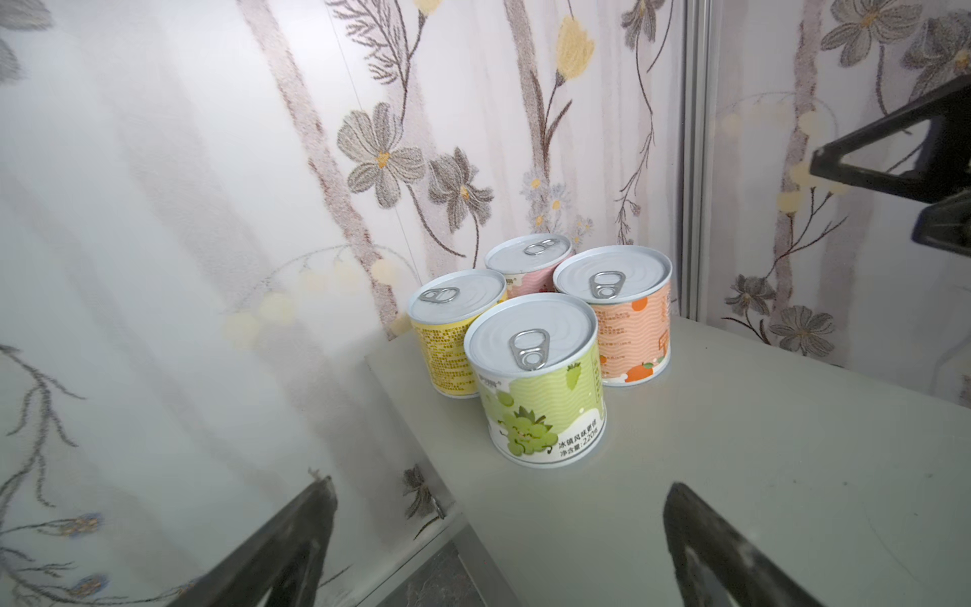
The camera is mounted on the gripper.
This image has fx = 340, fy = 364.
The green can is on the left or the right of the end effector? right
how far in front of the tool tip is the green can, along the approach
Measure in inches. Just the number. 2.6
